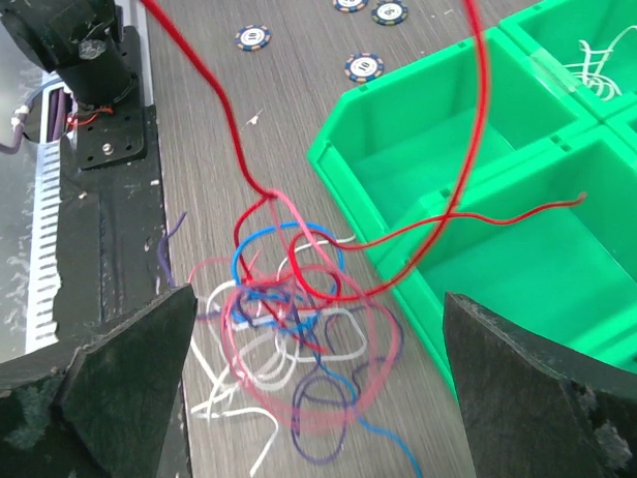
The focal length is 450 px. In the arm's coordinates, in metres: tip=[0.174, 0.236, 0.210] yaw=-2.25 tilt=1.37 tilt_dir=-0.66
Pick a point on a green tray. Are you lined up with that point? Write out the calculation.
Green tray: at (546, 28)
Spot straight below the gripper: (349, 400)
Offset right in the picture ~ 0.179 m
Offset up in the picture ~ 0.289 m
Picture right, in the arm's axes = (cos(yaw), sin(yaw)) = (cos(-2.25), sin(-2.25)) = (-0.628, -0.778)
Picture up, in the arm's axes = (-sin(yaw), cos(yaw)) = (0.778, -0.628)
Move = offset right * picture right + offset up * picture up = 0.179 * (-0.628, -0.778) + 0.289 * (0.778, -0.628) = (0.112, -0.321) m
New position = tip + move = (0.174, 0.236) + (0.112, -0.321) = (0.286, -0.085) m
Distance to move = sqrt(0.112**2 + (-0.321)**2) = 0.340 m
Lined up (within 0.02 m)? 0.340 >= 0.02, so no
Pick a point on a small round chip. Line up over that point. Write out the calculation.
Small round chip: at (363, 67)
Spot straight below the gripper: (349, 400)
Offset right in the picture ~ 0.023 m
Offset up in the picture ~ 0.325 m
Picture right, in the arm's axes = (cos(yaw), sin(yaw)) = (cos(-2.25), sin(-2.25)) = (-0.628, -0.778)
Picture up, in the arm's axes = (-sin(yaw), cos(yaw)) = (0.778, -0.628)
Move = offset right * picture right + offset up * picture up = 0.023 * (-0.628, -0.778) + 0.325 * (0.778, -0.628) = (0.238, -0.222) m
New position = tip + move = (0.174, 0.236) + (0.238, -0.222) = (0.412, 0.014) m
Distance to move = sqrt(0.238**2 + (-0.222)**2) = 0.325 m
Lined up to begin with (within 0.02 m)? 0.325 >= 0.02, so no
